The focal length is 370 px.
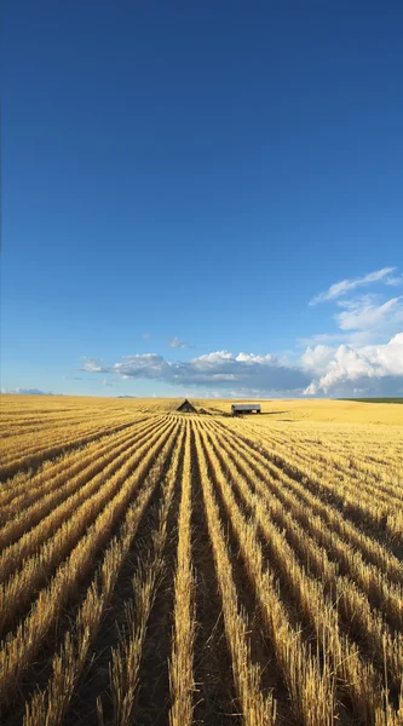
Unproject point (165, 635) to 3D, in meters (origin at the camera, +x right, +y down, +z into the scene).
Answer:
(-0.45, 3.37, 4.59)

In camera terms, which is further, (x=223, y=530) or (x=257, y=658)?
(x=223, y=530)

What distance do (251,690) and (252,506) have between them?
240 inches

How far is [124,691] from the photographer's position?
3613 mm

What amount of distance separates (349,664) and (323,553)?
262 cm

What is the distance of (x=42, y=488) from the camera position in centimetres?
1043

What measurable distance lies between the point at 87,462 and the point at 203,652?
11.1 metres

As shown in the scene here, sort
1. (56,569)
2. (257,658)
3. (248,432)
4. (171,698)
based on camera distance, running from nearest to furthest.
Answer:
1. (171,698)
2. (257,658)
3. (56,569)
4. (248,432)

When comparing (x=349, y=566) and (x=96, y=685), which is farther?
(x=349, y=566)

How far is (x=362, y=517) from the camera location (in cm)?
909

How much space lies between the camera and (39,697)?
3393 millimetres

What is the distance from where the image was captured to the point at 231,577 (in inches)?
220

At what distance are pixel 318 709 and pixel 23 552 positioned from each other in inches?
200

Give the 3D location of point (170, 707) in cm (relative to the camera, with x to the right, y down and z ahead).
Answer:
(-31, 336, 363)

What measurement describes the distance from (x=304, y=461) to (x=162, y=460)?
6.16 m

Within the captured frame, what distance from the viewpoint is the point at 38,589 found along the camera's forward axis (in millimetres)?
5371

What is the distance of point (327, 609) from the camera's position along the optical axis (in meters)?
4.64

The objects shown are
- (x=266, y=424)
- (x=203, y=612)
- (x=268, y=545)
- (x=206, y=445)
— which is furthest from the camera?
(x=266, y=424)

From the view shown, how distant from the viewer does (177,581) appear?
17.9 ft

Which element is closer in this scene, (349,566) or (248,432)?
(349,566)

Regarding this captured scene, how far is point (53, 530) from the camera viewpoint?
746 centimetres

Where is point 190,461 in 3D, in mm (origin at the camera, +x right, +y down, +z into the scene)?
(-490, 4441, 16750)

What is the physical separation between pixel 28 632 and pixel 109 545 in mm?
2883
